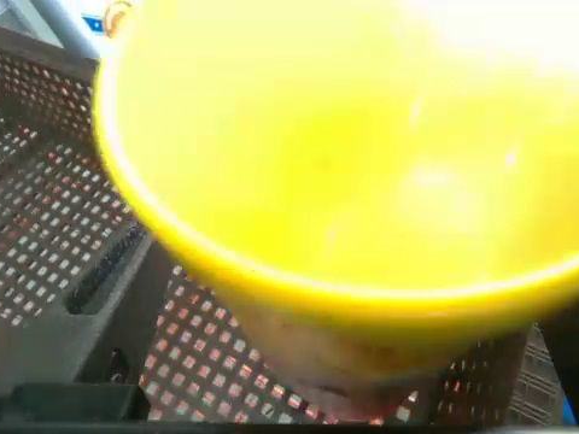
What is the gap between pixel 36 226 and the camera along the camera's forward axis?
31.3 centimetres

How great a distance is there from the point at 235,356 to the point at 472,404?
0.437 ft

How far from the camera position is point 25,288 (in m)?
0.286

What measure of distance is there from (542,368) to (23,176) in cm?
38.0

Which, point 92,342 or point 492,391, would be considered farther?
point 492,391

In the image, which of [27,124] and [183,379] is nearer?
[183,379]

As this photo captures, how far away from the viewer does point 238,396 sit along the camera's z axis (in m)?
0.231

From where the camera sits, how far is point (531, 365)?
158 mm

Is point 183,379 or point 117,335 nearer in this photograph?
point 117,335

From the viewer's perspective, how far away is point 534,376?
156 mm

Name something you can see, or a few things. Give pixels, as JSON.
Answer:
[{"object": "lid", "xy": [396, 145]}]

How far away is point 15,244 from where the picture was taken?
1.006 ft

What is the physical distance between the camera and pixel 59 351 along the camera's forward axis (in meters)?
0.072

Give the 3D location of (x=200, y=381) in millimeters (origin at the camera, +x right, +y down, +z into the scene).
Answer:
(-52, 97, 238)

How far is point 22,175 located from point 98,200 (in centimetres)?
7.8

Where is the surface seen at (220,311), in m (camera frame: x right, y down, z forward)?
(-0.044, 0.061, 0.258)

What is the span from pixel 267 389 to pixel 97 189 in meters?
0.206

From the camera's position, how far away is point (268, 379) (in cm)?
23.3
